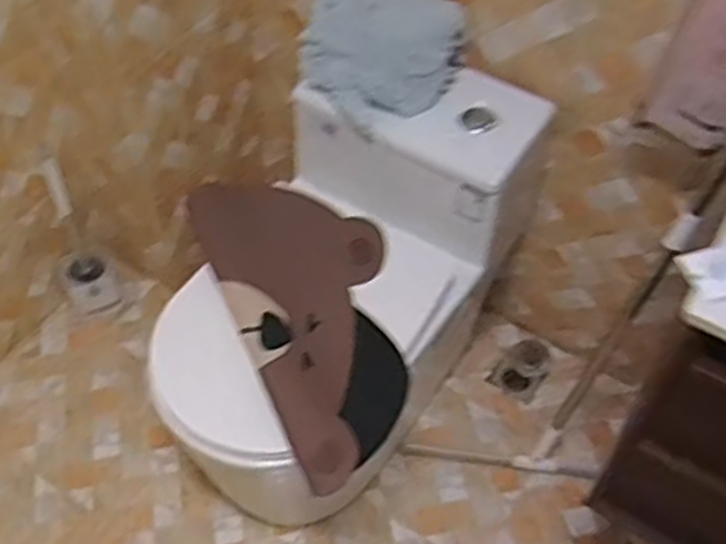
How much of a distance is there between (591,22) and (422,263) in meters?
0.437

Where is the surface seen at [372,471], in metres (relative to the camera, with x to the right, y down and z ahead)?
(0.017, 0.363, 1.473)

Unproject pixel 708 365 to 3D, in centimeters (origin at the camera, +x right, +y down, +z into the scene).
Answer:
(34.6, 9.4, 81.9)

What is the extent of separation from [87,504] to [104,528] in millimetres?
56

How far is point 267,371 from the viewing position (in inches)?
45.86

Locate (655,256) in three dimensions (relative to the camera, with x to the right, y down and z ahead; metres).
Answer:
(0.495, -0.026, 1.388)

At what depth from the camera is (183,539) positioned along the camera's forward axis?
1436 mm

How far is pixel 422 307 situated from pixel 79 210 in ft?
2.694

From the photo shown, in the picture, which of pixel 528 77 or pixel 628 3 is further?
pixel 528 77

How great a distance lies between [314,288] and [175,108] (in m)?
0.458

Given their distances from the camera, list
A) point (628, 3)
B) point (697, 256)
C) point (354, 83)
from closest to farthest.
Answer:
point (697, 256) → point (628, 3) → point (354, 83)

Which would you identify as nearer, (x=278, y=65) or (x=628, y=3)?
(x=628, y=3)

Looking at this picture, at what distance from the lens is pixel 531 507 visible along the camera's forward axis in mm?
1479

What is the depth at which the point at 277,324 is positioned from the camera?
3.951ft

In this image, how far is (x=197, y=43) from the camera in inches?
56.89

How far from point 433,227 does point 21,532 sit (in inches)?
35.40

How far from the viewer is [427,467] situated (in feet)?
5.068

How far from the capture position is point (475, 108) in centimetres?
129.1

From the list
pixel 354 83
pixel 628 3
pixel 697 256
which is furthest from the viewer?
pixel 354 83

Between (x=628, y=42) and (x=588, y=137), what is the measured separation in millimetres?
180

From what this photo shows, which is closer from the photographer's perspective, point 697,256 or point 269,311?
point 697,256

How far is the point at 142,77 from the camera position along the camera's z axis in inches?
52.10

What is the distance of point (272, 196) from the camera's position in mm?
1292
